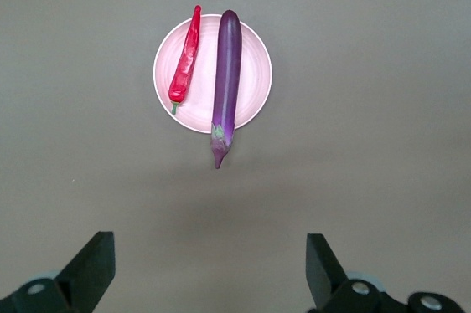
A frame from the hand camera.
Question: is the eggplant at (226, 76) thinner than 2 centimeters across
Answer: No.

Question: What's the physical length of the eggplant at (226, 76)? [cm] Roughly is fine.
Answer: Roughly 24 centimeters.

